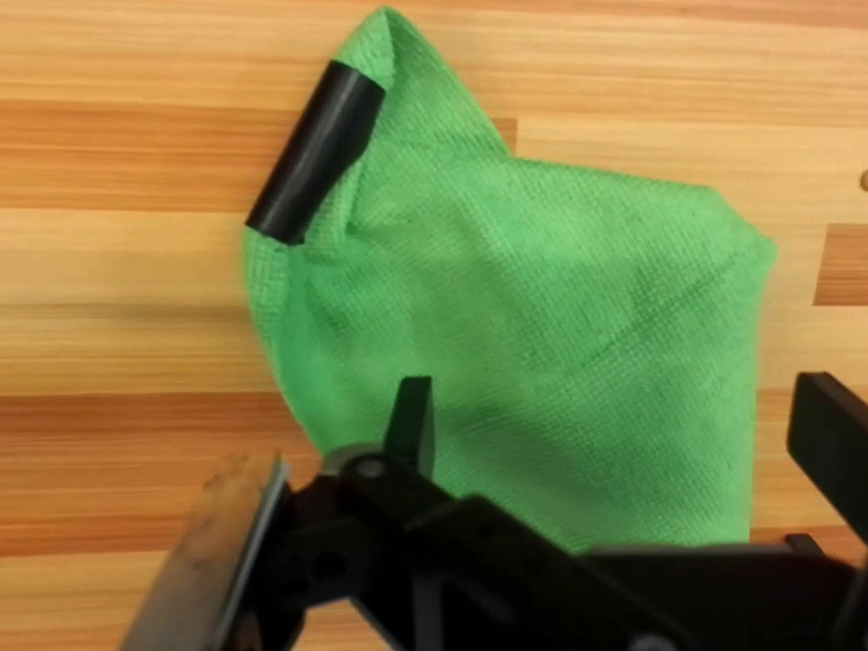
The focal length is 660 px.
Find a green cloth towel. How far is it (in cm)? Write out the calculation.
Location: (545, 283)
Edges: (318, 211), (752, 435)
Size in pixels = sqrt((752 - 318)^2 + (435 - 211)^2) = 488 px
True size: about 15.1 cm
Distance = focal length * true size / size in pixels = 660 * 15.1 / 488 = 20.4 cm
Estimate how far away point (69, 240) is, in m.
0.201
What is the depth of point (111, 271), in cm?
20.4
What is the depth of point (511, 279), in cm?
19.2
